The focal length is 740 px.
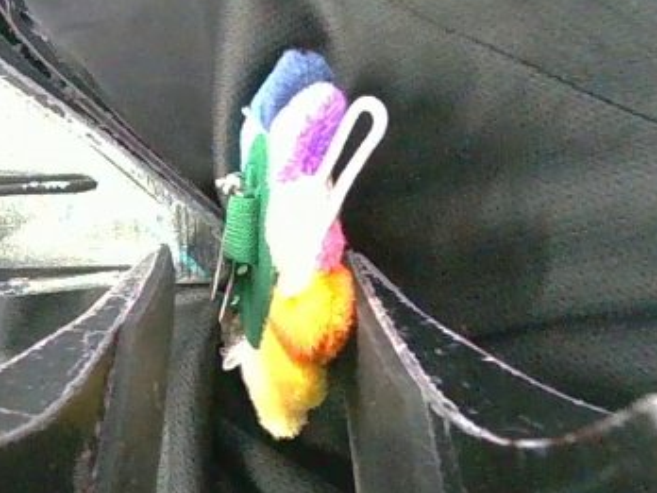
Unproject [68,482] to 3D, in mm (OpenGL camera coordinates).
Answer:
(-24, -21, -68)

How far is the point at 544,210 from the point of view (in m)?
0.132

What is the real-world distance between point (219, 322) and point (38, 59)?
0.073m

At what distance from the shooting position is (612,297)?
12.2cm

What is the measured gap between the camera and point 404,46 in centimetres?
15.7

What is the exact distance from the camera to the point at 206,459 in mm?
160

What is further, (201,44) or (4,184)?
(201,44)

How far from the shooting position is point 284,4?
17.7cm

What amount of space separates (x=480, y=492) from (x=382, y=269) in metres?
0.098

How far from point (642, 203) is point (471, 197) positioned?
3.1cm

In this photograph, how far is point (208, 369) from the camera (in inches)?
6.46

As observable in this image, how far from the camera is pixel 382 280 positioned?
0.129m

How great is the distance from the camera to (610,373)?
0.119m

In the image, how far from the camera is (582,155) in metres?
0.130

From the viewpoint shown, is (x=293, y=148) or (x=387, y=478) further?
(x=293, y=148)

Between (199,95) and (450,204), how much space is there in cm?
9.0

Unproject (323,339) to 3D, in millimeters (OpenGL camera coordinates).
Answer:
(-1, -16, -131)

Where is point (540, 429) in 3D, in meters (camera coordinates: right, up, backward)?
(0.019, -0.016, -0.070)

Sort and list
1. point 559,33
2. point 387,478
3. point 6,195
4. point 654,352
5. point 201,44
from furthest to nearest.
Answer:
point 201,44, point 6,195, point 559,33, point 654,352, point 387,478

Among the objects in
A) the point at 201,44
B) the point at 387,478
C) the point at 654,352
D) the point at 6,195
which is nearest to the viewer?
the point at 387,478

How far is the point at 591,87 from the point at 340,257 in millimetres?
54

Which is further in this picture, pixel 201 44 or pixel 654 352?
pixel 201 44

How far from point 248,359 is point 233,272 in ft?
0.059
